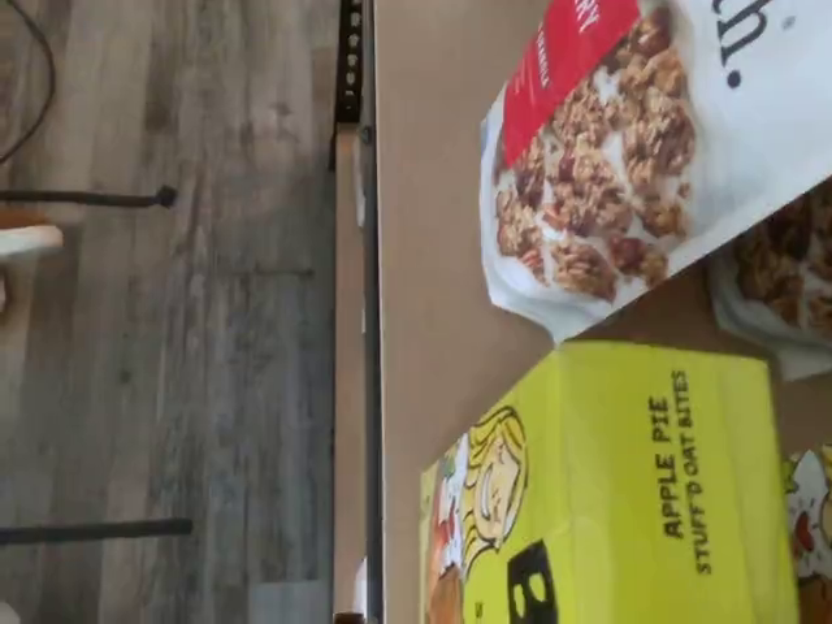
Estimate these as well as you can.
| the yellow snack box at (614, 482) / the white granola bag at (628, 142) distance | 4.9 inches. |
